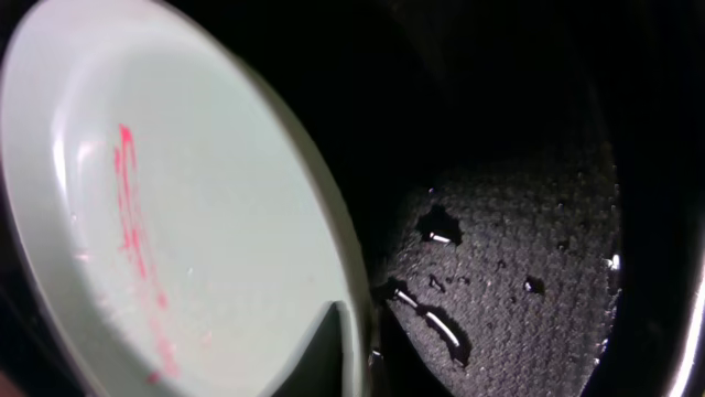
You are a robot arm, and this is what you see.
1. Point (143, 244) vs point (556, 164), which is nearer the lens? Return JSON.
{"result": "point (556, 164)"}
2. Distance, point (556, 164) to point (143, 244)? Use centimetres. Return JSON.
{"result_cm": 17}
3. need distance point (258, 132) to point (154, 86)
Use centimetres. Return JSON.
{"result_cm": 5}
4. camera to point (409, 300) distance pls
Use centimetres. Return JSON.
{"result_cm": 14}
